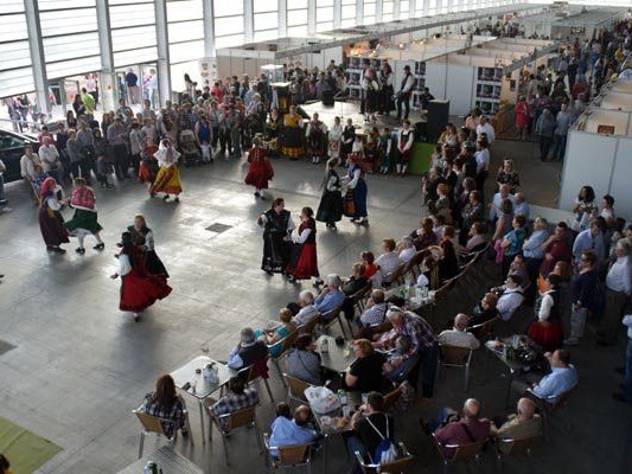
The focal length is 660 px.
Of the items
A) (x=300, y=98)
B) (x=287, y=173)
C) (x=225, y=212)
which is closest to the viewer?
(x=225, y=212)

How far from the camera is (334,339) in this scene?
808 centimetres

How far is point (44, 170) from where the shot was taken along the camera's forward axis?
14.5 m

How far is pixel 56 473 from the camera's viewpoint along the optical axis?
6.82 meters

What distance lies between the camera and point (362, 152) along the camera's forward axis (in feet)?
52.4

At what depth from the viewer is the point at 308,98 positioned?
2540 cm

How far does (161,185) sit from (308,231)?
18.1ft

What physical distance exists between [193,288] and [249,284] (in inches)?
36.3

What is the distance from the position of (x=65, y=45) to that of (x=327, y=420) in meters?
18.9

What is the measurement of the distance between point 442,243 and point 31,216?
9014mm

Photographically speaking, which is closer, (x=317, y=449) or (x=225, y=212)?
(x=317, y=449)

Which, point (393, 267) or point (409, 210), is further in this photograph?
point (409, 210)

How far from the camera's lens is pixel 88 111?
20.3m

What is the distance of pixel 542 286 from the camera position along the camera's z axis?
8.99 meters

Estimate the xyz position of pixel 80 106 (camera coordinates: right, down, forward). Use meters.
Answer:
(-7.22, -4.01, 19.95)

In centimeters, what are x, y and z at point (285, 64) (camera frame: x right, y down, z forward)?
(-126, -705, 2697)

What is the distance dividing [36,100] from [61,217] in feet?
36.3

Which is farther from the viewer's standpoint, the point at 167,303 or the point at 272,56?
the point at 272,56

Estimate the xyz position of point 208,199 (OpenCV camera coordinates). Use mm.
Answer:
(-2479, -858, 15095)

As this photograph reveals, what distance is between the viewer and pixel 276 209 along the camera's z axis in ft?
35.1

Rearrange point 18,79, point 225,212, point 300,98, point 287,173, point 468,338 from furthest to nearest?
point 300,98
point 18,79
point 287,173
point 225,212
point 468,338

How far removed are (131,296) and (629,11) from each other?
65595 mm

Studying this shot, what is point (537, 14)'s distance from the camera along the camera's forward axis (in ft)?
173
